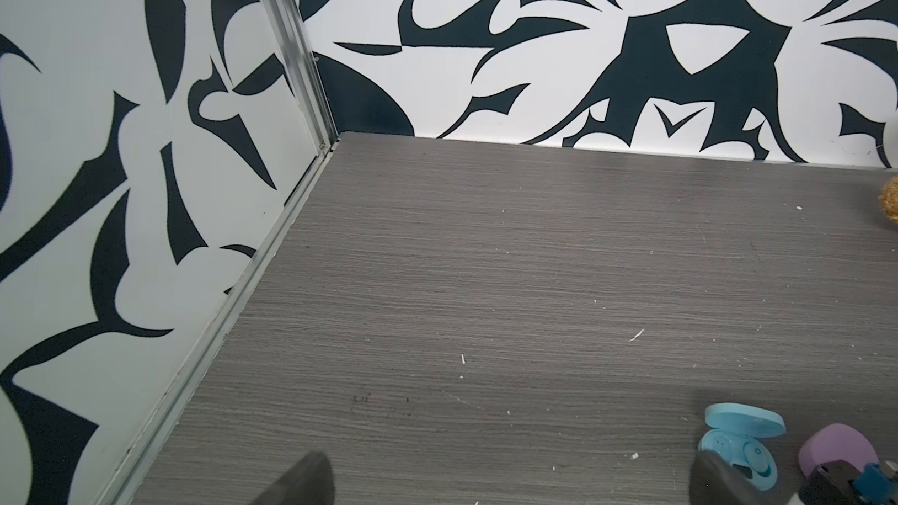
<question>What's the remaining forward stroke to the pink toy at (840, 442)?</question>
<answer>0.151 m.</answer>
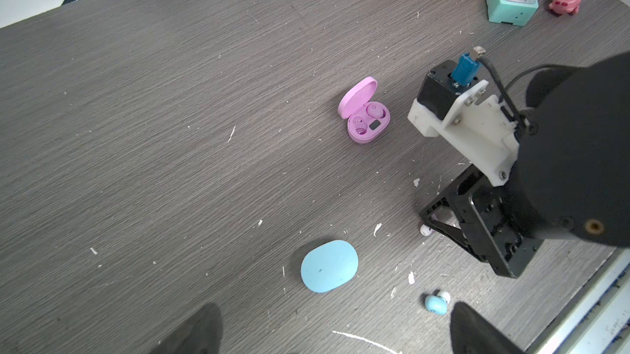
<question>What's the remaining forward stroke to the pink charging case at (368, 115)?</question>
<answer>0.239 m.</answer>
